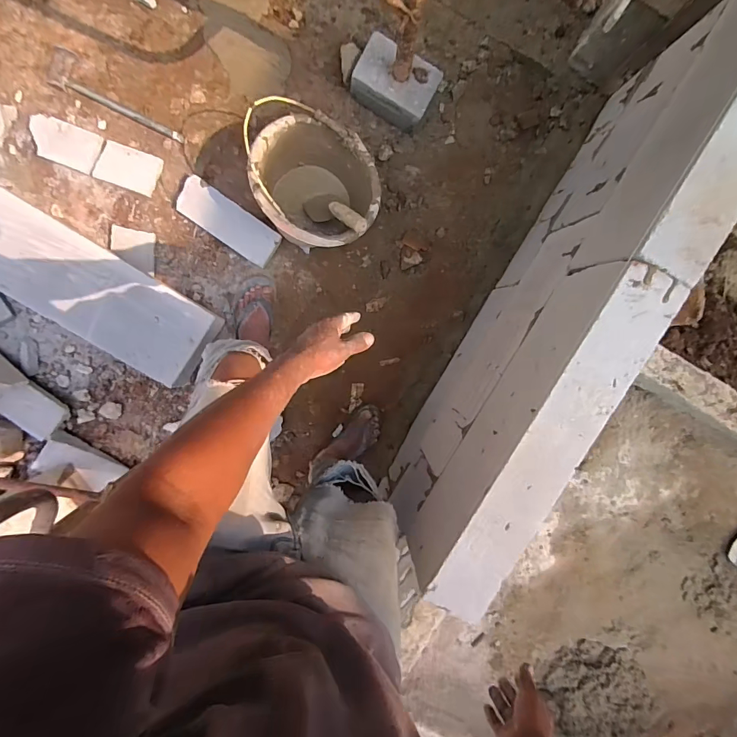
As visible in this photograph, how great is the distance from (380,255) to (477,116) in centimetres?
50.3

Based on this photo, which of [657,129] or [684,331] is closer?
[657,129]

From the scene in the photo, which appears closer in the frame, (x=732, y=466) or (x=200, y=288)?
(x=200, y=288)

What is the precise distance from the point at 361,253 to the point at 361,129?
35.2 centimetres

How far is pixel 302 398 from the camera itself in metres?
1.152

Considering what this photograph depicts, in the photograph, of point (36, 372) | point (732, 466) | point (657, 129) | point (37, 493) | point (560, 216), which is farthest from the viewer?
point (732, 466)

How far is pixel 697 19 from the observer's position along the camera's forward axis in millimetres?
836

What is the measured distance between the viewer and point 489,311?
3.510ft

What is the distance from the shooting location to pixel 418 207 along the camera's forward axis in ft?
3.884

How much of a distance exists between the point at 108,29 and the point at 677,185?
4.532 feet

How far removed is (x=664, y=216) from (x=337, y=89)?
3.196 feet

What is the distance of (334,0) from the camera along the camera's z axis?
1127 millimetres

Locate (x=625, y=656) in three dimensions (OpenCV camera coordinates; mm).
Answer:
(849, 953, 1320)

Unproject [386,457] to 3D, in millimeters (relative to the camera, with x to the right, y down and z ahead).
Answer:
(53, 269, 1203)

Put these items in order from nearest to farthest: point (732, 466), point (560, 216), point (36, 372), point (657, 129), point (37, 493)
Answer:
point (37, 493) < point (657, 129) < point (560, 216) < point (36, 372) < point (732, 466)

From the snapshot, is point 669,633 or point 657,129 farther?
point 669,633

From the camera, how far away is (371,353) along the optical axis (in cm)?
120.7

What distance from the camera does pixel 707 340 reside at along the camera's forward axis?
114.7 centimetres

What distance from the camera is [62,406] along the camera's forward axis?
3.508 feet

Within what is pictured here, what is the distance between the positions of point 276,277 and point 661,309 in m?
0.875

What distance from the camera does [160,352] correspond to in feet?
3.192

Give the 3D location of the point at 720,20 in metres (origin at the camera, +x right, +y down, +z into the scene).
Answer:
(0.662, -0.655, 0.751)

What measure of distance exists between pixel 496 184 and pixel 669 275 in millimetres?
743
